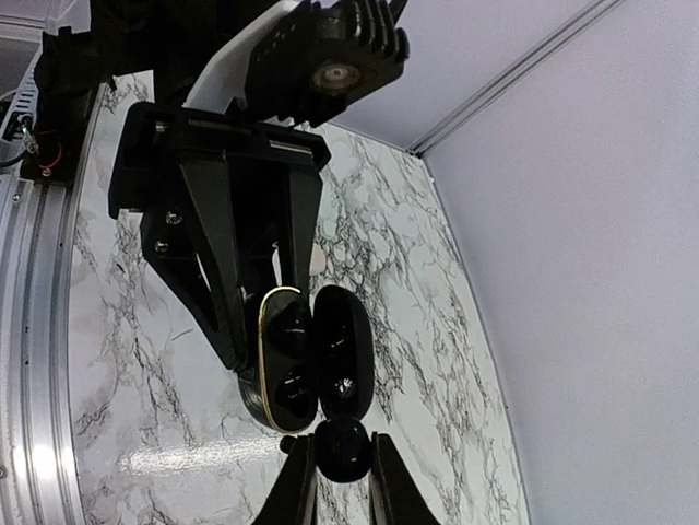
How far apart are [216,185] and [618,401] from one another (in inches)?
28.18

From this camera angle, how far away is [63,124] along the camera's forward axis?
0.332 metres

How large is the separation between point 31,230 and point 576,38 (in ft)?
3.268

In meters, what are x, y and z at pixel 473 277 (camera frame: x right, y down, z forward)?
(0.291, 0.038, 0.789)

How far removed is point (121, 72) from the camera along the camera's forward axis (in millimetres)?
196

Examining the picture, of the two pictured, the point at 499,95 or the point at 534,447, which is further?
the point at 499,95

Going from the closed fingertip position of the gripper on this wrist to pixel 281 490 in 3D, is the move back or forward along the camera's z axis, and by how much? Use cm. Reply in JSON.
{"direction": "back", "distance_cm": 2.7}

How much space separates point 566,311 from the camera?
2.030 feet

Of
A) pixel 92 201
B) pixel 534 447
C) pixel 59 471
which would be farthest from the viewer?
pixel 534 447

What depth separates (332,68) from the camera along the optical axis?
0.107 metres

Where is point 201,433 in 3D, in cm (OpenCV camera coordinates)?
(-13.8, 17.2, 32.9)

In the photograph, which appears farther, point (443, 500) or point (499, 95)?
point (499, 95)

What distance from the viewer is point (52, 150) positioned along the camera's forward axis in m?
0.329

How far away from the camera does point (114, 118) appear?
414 millimetres

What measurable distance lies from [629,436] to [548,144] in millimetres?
587

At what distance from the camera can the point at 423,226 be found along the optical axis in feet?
2.433

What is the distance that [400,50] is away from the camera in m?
0.103

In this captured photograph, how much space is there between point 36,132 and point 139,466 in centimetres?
38.0

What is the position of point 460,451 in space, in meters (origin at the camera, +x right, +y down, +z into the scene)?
(0.194, 0.307, 0.533)

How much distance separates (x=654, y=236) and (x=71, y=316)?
83.5 centimetres

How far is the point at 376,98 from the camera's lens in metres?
0.759

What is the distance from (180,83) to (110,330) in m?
0.261

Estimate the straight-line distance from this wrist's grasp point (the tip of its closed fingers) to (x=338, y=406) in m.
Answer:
0.035

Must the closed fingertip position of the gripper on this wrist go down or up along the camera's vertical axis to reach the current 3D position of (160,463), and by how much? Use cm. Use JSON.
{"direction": "down", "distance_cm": 13.9}

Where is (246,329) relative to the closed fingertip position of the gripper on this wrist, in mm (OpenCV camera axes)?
(-36, -26, 42)

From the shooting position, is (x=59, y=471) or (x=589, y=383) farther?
(x=589, y=383)

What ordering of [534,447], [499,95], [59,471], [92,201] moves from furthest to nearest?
[499,95] > [534,447] > [92,201] > [59,471]
